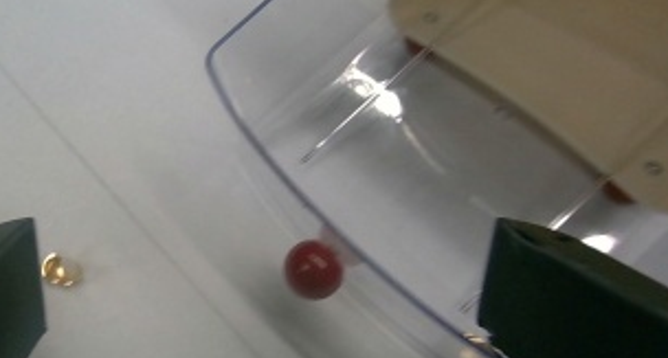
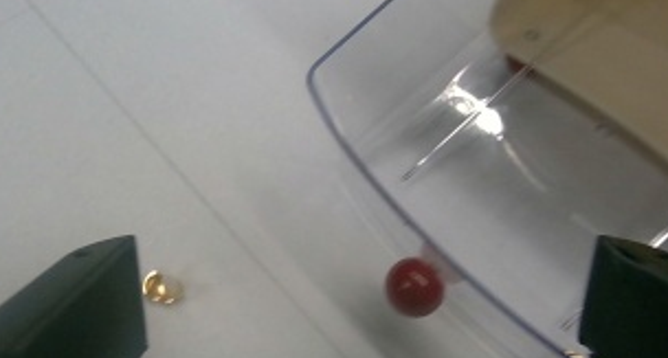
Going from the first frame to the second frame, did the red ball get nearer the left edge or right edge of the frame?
right edge
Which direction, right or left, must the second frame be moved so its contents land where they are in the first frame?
left
